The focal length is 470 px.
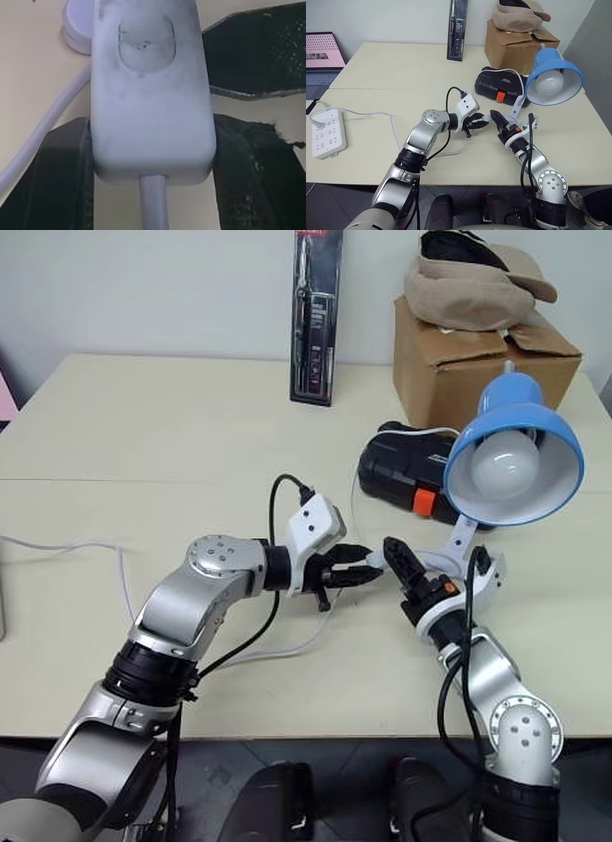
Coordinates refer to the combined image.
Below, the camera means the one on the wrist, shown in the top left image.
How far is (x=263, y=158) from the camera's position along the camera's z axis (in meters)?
0.081

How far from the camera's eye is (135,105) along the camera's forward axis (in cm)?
9.2

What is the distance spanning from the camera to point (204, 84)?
95mm

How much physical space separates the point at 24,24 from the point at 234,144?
0.158 m

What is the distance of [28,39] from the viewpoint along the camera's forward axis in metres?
0.211

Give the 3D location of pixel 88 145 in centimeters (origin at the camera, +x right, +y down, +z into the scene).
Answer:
(-1.3, 0.6, 9.2)

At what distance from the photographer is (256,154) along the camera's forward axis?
81mm

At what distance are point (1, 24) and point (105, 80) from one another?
0.141 metres

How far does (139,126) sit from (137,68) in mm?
12

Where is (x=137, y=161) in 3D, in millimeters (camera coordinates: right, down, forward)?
(-3, 9, 89)

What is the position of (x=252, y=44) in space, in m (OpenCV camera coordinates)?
(0.033, -0.024, 0.160)

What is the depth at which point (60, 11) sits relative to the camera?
8.80 inches

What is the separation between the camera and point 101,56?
0.098 m

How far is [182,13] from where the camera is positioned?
103mm

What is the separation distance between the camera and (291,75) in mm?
157

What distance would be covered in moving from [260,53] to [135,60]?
0.248 feet
